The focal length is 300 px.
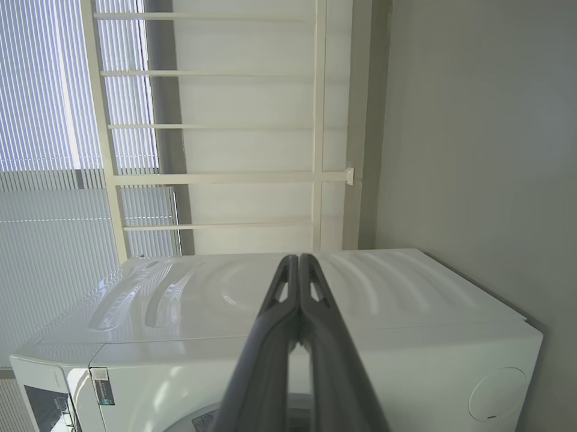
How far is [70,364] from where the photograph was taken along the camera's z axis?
0.388 meters

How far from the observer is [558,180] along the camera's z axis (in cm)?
42.2

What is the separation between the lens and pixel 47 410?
408mm

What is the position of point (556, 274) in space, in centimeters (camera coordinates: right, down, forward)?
(39.6, 8.7, 43.3)

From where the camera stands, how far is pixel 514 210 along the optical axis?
0.506 metres

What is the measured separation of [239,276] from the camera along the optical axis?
626 millimetres

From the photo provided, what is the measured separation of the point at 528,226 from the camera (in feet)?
1.579

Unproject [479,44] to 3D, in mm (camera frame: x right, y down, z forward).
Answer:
(362, -327, 558)

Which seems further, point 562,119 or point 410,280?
point 410,280

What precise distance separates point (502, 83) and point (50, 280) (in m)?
1.797

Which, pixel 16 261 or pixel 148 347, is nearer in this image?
pixel 148 347

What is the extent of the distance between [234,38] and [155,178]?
1.854 feet

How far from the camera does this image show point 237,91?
42.62 inches

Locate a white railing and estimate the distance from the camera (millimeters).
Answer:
(217, 177), 1104 millimeters

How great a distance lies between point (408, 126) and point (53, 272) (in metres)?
1.602

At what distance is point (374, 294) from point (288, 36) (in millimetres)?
929

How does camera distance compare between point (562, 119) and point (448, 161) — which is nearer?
point (562, 119)

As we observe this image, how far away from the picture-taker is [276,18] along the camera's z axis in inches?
39.50
